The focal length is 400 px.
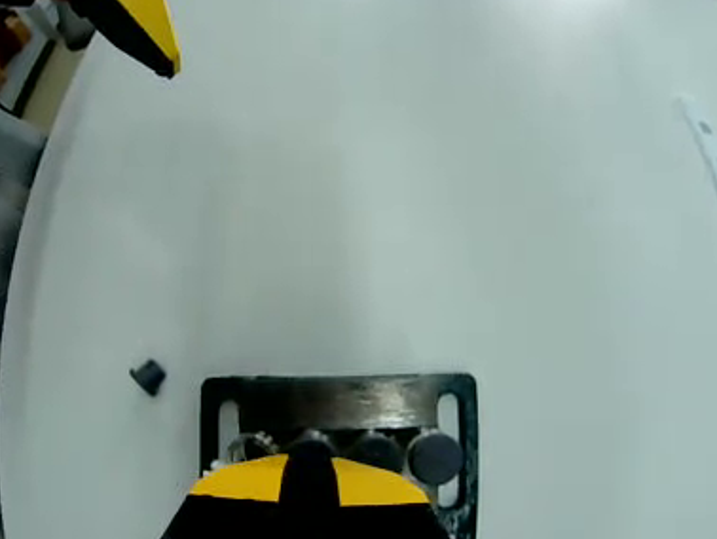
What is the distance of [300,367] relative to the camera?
19.8cm

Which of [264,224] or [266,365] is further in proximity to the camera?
[264,224]

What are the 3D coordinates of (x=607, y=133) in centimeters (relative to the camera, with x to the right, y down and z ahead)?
(19.9, -10.4, 26.0)

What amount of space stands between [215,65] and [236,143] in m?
0.083

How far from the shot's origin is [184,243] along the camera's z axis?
0.217 meters

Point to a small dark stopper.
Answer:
(310, 454)

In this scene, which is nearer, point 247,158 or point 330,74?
point 247,158

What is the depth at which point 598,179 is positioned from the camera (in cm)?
24.5

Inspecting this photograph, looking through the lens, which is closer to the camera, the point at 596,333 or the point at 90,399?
the point at 90,399

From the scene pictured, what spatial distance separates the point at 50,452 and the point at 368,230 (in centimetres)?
23.6

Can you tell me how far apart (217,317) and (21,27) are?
1.852m

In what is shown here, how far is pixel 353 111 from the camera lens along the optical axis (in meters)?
0.250

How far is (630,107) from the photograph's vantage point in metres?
0.273

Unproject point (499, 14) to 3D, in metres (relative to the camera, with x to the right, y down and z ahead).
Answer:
(0.137, -0.228, 0.298)

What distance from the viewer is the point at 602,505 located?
0.178 meters

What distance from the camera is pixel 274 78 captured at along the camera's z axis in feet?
0.848

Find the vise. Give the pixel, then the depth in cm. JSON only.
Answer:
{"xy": [338, 397], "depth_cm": 15.3}

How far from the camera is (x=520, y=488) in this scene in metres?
0.182

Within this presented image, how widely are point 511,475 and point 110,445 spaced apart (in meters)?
0.219
